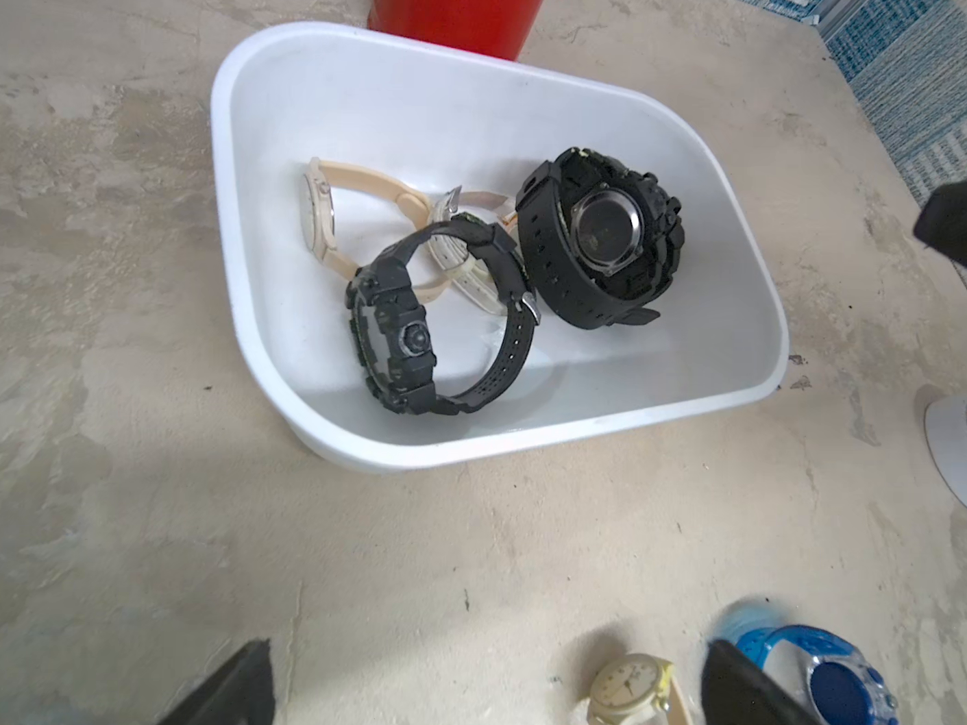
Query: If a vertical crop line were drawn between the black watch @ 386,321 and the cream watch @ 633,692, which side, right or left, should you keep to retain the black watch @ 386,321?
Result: left
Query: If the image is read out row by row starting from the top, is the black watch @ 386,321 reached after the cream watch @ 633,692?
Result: no
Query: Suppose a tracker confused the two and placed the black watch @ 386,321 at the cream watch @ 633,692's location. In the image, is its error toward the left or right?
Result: right
